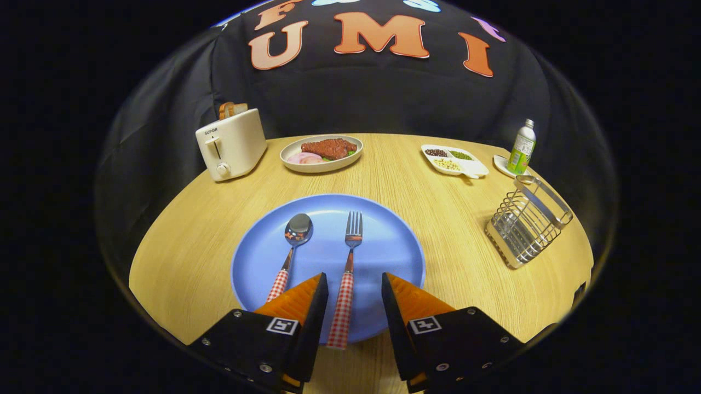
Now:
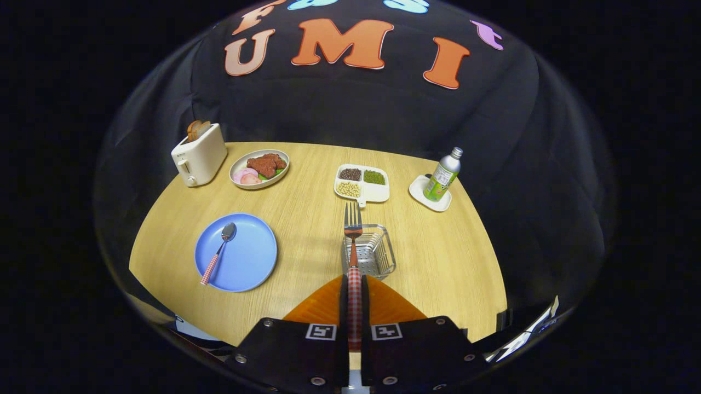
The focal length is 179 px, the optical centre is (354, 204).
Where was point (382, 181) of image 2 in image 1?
[471, 158]
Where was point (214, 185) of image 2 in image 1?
[257, 177]
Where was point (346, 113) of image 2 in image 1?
[400, 100]
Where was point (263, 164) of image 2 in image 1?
[326, 146]
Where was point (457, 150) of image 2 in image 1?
[529, 120]
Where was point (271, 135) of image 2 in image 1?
[314, 132]
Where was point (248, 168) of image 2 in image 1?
[306, 152]
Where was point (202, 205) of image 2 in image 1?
[240, 201]
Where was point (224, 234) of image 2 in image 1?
[293, 228]
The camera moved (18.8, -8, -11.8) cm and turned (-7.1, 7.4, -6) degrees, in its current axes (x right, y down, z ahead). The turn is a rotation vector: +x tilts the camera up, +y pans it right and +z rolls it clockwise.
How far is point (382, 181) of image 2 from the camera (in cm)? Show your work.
Same point in image 1: (471, 158)
Lens distortion: too large to triangulate
Depth by eye ≈ 52.9 cm
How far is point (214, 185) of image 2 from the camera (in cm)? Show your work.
Same point in image 1: (257, 177)
Lens distortion: too large to triangulate
Depth by eye ≈ 44.6 cm
